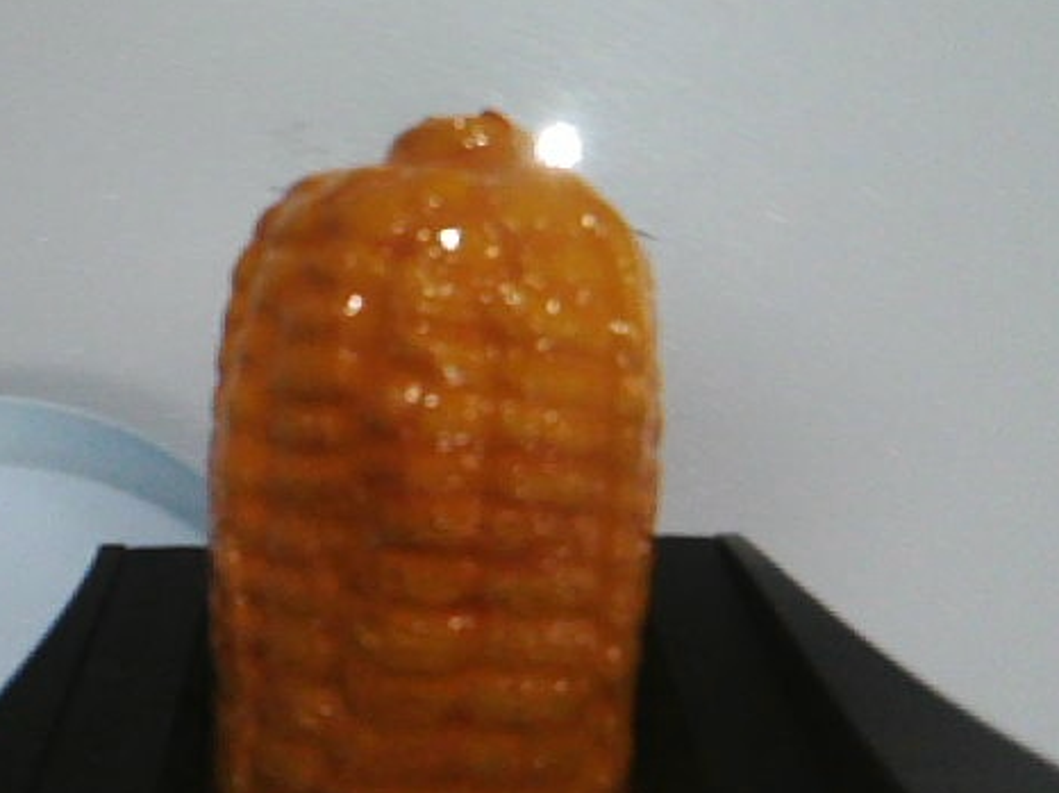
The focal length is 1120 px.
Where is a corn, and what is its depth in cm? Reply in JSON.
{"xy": [435, 453], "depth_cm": 8.7}
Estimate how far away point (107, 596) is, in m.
0.10
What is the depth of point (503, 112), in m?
0.29
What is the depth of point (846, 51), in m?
0.30
